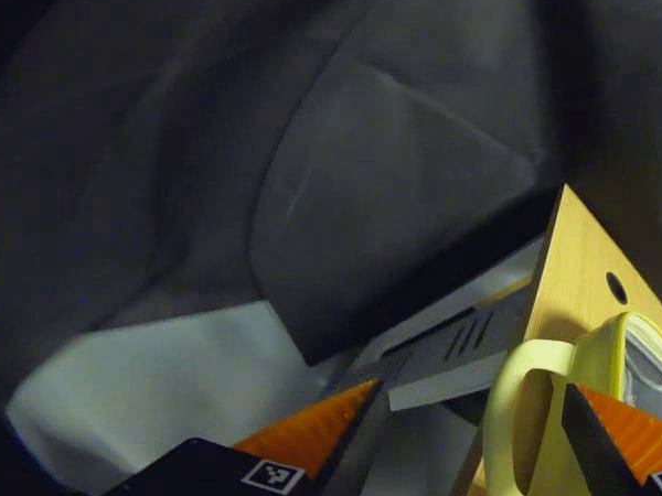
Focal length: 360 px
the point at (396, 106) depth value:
46.0 centimetres.
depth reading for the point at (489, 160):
50.0 centimetres.
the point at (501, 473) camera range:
12.2 centimetres.
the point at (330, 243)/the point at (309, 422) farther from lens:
The point at (330, 243).
